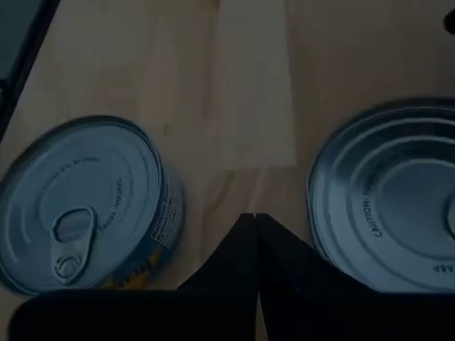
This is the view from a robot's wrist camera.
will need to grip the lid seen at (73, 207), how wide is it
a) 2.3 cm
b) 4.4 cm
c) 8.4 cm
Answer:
c
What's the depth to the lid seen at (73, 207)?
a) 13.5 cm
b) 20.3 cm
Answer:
a
